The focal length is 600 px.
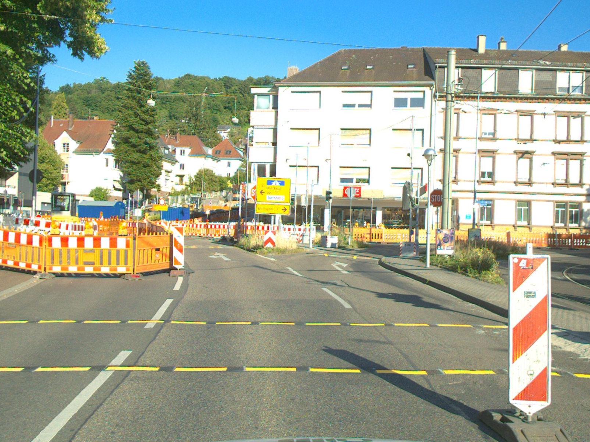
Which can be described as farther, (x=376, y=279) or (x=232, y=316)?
(x=376, y=279)

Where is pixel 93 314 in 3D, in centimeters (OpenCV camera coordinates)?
(-326, 144, 963)

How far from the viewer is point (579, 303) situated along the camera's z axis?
12.7 meters

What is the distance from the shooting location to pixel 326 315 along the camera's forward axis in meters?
9.64

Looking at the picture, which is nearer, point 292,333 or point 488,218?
point 292,333

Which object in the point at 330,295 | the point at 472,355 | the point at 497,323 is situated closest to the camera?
the point at 472,355

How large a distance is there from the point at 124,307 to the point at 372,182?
39607 millimetres

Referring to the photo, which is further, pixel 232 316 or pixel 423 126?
pixel 423 126

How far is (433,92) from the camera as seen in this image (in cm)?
4773

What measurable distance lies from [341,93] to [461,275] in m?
34.6

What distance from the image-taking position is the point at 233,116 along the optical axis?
4351 centimetres

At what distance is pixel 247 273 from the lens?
56.6ft

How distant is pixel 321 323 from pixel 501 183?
139 feet

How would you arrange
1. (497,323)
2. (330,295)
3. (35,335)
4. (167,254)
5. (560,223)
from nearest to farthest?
(35,335)
(497,323)
(330,295)
(167,254)
(560,223)

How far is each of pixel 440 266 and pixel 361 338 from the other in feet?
39.7

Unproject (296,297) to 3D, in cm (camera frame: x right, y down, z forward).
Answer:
(3, 144, 1171)

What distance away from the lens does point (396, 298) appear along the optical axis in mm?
11844

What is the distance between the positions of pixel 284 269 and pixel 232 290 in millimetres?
5949

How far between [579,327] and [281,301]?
501 centimetres

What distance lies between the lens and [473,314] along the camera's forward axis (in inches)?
400

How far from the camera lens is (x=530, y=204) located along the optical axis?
4768 cm

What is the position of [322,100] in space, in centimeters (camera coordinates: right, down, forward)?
(226, -951, 4926)

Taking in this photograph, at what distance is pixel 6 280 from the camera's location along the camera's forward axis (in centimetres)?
1373
